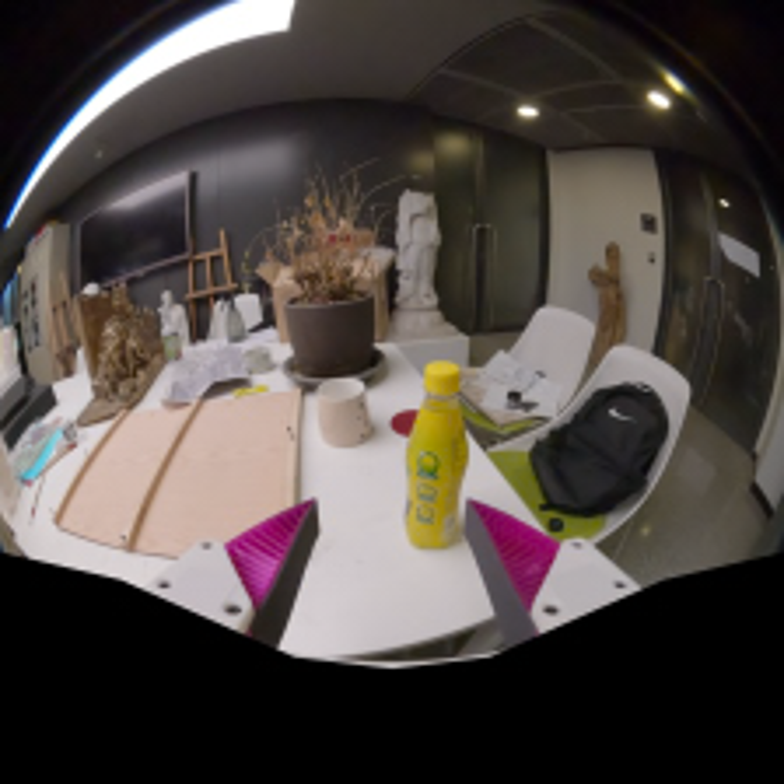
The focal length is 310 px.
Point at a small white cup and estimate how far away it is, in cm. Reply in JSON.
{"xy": [344, 414], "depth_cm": 50.2}
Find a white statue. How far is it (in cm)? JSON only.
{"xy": [418, 257], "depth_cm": 232.6}
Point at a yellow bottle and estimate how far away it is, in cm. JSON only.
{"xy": [435, 460], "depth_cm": 27.5}
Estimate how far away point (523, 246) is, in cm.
326.7
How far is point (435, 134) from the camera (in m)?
2.39
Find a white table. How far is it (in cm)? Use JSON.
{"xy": [369, 579], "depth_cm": 30.2}
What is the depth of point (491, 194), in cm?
286.3
